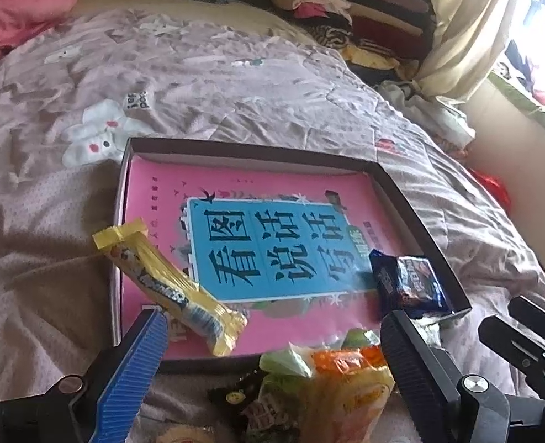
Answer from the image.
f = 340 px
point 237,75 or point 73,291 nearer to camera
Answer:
point 73,291
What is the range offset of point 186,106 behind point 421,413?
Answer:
392 mm
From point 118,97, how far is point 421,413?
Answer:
474 mm
